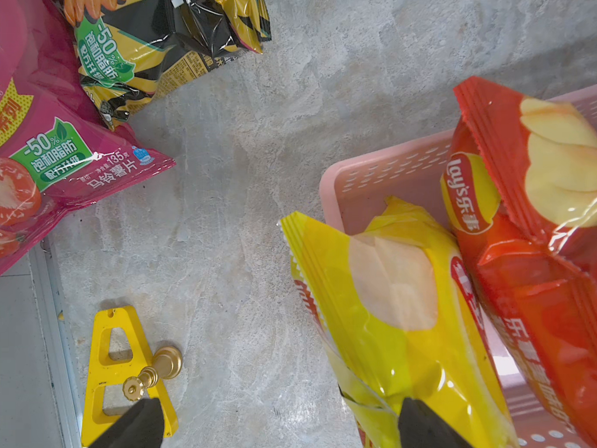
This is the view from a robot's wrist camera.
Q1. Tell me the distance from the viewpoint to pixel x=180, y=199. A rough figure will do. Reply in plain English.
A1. Pixel x=180, y=199 sits about 303 millimetres away.

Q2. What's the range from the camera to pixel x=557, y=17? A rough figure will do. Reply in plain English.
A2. That's 309 millimetres.

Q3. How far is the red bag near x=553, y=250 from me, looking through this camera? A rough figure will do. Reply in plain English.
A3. About 136 millimetres.

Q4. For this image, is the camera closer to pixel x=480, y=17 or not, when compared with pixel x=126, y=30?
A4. no

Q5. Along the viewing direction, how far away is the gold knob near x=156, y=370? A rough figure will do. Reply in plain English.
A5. 258 millimetres from the camera.

